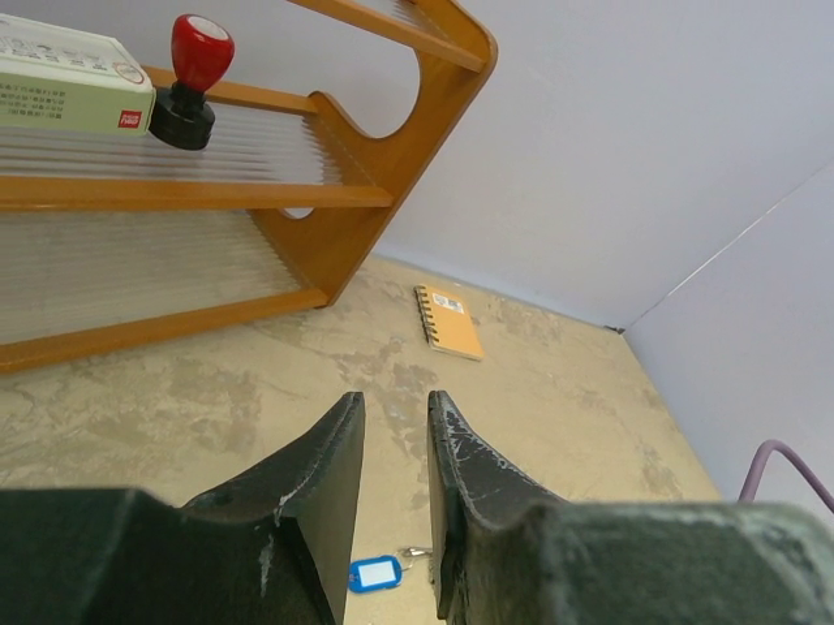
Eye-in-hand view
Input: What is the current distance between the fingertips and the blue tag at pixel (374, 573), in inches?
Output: The blue tag at pixel (374, 573) is 11.4 in away.
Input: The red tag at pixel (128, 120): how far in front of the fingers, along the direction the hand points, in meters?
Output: Something like 0.218 m.
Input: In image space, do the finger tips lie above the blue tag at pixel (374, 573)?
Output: Yes.
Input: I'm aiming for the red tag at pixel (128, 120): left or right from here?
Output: That's left.
